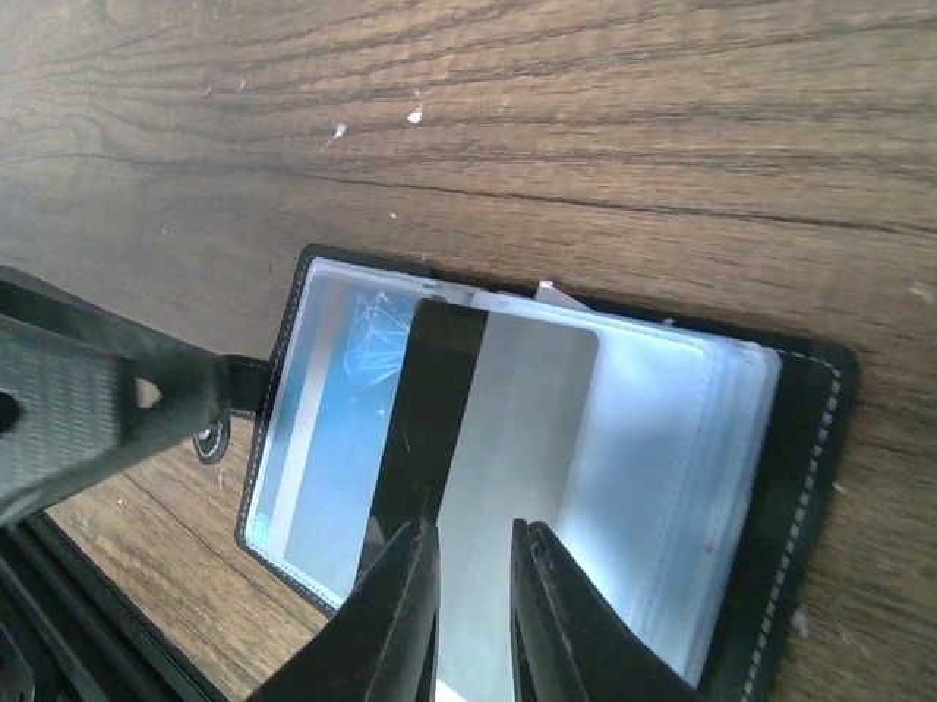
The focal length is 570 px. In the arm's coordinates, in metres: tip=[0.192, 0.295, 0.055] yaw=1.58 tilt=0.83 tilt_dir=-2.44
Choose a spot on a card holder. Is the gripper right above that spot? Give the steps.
Card holder: at (817, 379)
Where the gripper would land: (581, 529)
Offset right in the image ≈ 0.049 m
Offset up in the image ≈ 0.031 m
Image right, in the arm's axes = (cos(yaw), sin(yaw)) = (cos(1.58), sin(1.58)) = (-0.009, 1.000)
Image up, in the arm's axes = (-sin(yaw), cos(yaw)) = (-1.000, -0.009)
Move = offset right × image right + offset up × image up = 0.049 × (-0.009, 1.000) + 0.031 × (-1.000, -0.009) = (-0.031, 0.049) m
Target = tip + move = (0.192, 0.295) + (-0.031, 0.049) = (0.161, 0.344) m
Distance to move = √((-0.031)² + 0.049²) = 0.058 m
Lined up (within 0.02 m)? 0.058 ≥ 0.02, so no
